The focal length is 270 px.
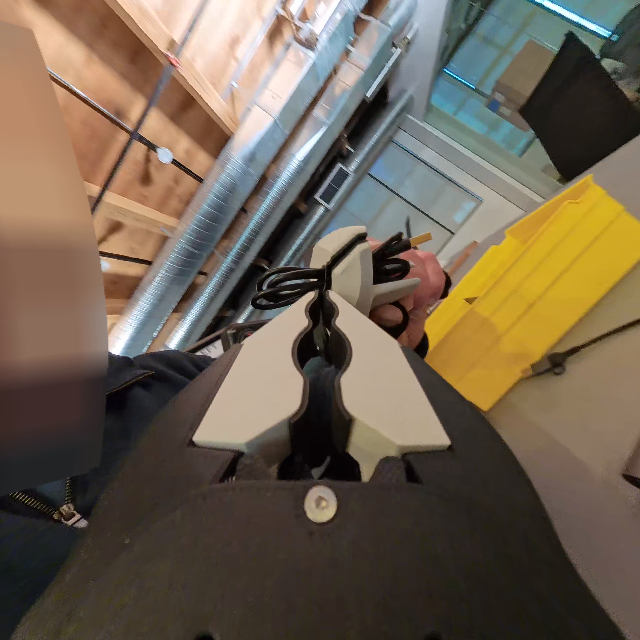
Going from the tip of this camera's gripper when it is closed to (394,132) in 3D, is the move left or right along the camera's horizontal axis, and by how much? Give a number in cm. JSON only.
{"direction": "right", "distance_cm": 138.5}

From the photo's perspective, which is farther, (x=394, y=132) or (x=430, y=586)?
(x=394, y=132)

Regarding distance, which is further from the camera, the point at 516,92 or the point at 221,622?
the point at 516,92

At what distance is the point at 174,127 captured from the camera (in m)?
2.569

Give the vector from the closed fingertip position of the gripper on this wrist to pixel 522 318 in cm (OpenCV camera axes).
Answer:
(24.0, 1.3, 16.5)

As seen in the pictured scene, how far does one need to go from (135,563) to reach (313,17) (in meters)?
3.802

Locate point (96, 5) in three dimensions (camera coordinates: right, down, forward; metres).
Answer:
(-1.413, -1.989, 1.698)

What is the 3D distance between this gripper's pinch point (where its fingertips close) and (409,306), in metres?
0.084

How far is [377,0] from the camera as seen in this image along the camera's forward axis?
3.144 m

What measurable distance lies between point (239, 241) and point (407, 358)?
365.8 cm

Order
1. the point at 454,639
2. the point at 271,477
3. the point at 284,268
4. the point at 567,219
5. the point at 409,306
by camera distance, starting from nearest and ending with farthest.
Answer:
the point at 454,639 < the point at 271,477 < the point at 284,268 < the point at 409,306 < the point at 567,219

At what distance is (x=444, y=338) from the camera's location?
13.15 inches

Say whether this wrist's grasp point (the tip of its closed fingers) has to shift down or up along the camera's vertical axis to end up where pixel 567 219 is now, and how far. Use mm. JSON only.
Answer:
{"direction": "up", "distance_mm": 98}

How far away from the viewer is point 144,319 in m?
3.054

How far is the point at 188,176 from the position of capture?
9.867 feet

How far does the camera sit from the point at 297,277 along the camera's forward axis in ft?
0.474

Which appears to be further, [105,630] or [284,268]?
[284,268]

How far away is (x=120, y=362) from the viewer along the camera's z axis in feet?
1.120

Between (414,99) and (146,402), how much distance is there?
5679mm

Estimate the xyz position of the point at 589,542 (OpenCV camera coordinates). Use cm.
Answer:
(15.9, 13.1, 15.8)

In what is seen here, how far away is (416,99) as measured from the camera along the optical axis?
428.0 cm

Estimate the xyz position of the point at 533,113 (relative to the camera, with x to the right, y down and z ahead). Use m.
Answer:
(0.928, -0.899, 1.168)

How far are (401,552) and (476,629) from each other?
0.012 metres

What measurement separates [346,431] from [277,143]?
3.377 metres

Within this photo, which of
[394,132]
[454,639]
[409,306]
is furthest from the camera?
[394,132]

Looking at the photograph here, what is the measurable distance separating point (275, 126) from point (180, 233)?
144.3cm

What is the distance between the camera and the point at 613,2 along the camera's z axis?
381.7 centimetres
